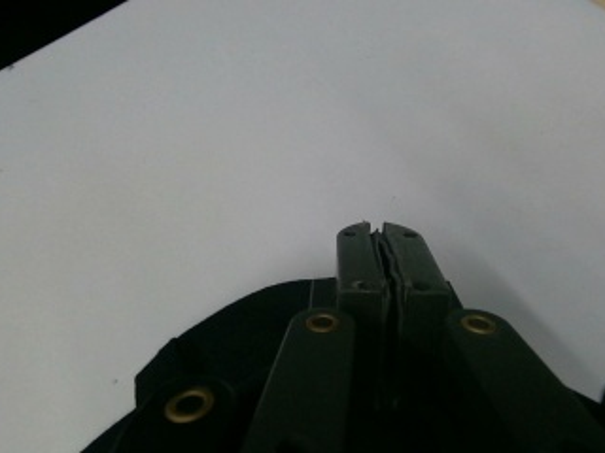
Prompt: If I'm looking through this camera, how far away is the point at <2, 99> in cm? A rough figure will do. Tell me briefly.
Response: Somewhere near 24 centimetres.

Prompt: Which is at less depth: the point at <31, 312> or the point at <31, 208>? Tell me briefly.
Response: The point at <31, 312> is closer.

Prompt: Depth-wise, how much farther is the point at <59, 40> than the point at <171, 219> in cm? A rough figure will do. Tell me briefly.
Response: 8 centimetres more distance.

Prompt: From where this photo was taken, how far away is the point at <186, 184> in cm? A rough figure will do. Tell me briefly.
Response: The camera is 18 centimetres from the point at <186, 184>.

